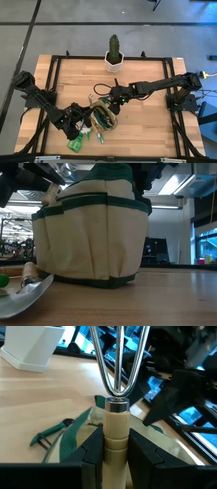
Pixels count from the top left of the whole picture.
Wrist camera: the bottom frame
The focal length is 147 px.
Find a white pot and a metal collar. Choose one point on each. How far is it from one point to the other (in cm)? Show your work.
White pot: pixel (29, 346), depth ≈ 36.0 cm
Metal collar: pixel (116, 405), depth ≈ 8.6 cm
Difference in the image plane ≈ 24.0 cm
Depth difference = 36.0 − 8.6 = 27.4 cm
Distance = √(difference in the image plane² + depth difference²) = √(24.0² + 27.4²) = 36.4 cm
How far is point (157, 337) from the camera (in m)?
0.184
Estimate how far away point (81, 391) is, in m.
0.467
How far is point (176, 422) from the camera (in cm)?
59.9
